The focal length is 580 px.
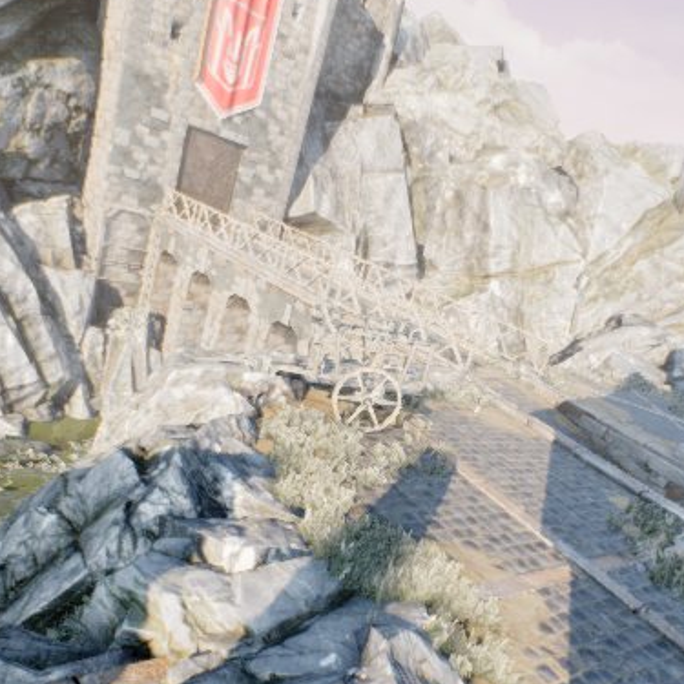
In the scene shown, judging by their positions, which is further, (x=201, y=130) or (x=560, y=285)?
(x=560, y=285)

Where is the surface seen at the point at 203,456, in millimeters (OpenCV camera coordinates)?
(-1650, 1427, 7166)

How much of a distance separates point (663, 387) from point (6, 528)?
79.3 feet

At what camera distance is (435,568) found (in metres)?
6.19

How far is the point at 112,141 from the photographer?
26.1 meters

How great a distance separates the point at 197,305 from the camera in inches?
1062

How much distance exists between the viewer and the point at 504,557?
7284 millimetres

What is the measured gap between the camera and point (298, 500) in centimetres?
687

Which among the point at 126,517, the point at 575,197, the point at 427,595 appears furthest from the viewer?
the point at 575,197

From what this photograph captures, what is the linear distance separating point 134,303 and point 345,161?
14259 mm

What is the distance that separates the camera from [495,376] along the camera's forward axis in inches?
670

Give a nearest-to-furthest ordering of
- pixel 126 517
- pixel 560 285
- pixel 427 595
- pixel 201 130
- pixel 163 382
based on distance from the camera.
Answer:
pixel 427 595, pixel 126 517, pixel 163 382, pixel 201 130, pixel 560 285

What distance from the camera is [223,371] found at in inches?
366

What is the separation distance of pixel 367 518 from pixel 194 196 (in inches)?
981

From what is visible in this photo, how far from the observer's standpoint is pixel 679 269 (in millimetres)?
33560

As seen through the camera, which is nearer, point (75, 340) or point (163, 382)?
point (163, 382)

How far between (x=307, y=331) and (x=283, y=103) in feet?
48.5

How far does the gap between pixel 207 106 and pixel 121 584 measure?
86.7ft

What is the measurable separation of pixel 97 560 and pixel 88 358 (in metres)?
21.8

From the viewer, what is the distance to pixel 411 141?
36.6 meters

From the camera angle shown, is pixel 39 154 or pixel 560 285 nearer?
pixel 39 154

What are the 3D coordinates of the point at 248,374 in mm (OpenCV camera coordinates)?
(-1455, 580, 9611)

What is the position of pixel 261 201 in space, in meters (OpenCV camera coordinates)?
(-3.89, -6.93, 31.35)
